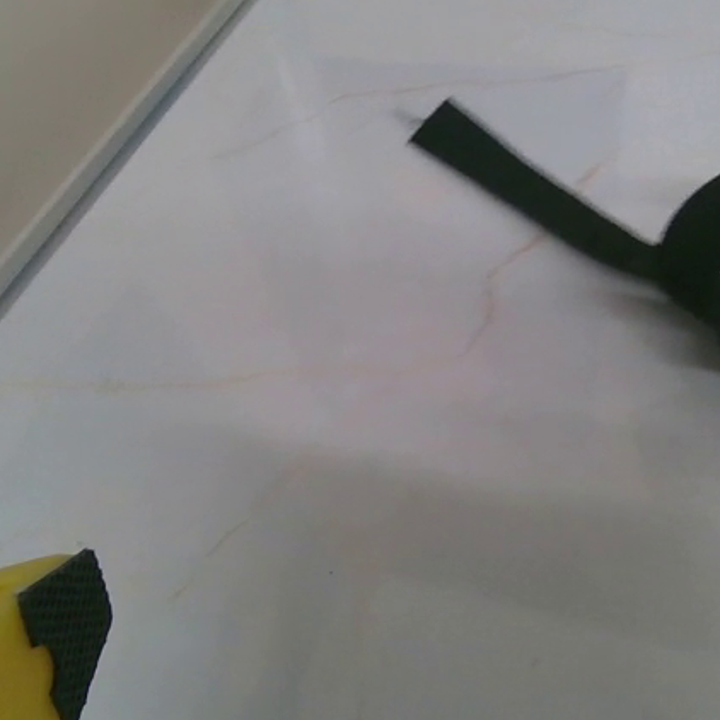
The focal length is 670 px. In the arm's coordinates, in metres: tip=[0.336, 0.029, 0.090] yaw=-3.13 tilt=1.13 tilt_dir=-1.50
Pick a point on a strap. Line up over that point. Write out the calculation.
Strap: pixel (627, 238)
Where the gripper would land: (473, 697)
Offset right in the picture: about 0.059 m
Offset up in the picture: about 0.136 m
Picture right, in the arm's axes = (cos(yaw), sin(yaw)) = (cos(-3.13), sin(-3.13)) = (-1.000, -0.012)
Picture up, in the arm's axes = (-sin(yaw), cos(yaw)) = (0.012, -1.000)
Move = offset right * picture right + offset up * picture up = 0.059 * (-1.000, -0.012) + 0.136 * (0.012, -1.000) = (-0.057, -0.137) m
New position = tip + move = (0.336, 0.029) + (-0.057, -0.137) = (0.279, -0.108) m
Length of the move = sqrt((-0.057)^2 + (-0.137)^2) = 0.148 m
Already lined up (within 0.02 m)? 0.148 >= 0.02, so no
